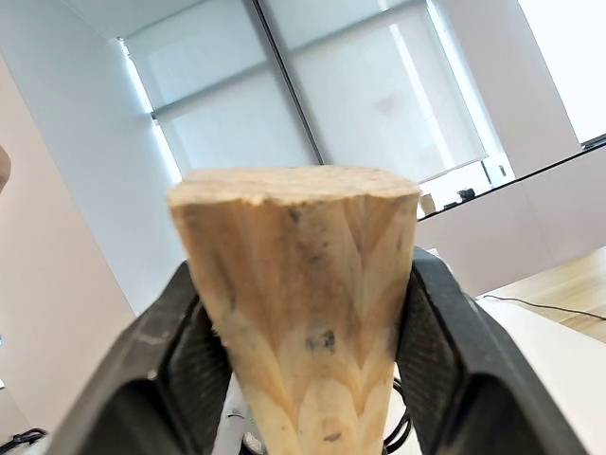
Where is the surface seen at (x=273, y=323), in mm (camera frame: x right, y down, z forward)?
(-8, 18, 62)

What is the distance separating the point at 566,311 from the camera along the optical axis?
2.389 ft

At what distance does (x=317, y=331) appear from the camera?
6.4cm

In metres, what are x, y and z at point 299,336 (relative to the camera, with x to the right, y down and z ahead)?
(-0.002, 0.022, 0.064)

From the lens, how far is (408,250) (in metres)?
0.064

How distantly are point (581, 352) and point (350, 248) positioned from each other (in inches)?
29.99

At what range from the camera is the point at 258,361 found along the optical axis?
66mm

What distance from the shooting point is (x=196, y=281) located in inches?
2.36

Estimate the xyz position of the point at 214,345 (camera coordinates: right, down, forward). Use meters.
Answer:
(-0.020, 0.023, 0.063)

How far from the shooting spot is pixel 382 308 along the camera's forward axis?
0.215 feet

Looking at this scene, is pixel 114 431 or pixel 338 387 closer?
pixel 114 431

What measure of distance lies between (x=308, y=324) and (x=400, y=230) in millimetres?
28

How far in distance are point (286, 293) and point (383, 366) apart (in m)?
0.034

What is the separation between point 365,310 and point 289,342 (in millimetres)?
18

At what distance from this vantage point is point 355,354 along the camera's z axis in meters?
0.068

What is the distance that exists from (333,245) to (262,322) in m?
0.023

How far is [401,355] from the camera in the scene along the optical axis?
0.232 feet

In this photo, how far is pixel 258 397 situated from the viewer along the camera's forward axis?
0.072 meters

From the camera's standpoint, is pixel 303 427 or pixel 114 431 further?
pixel 303 427
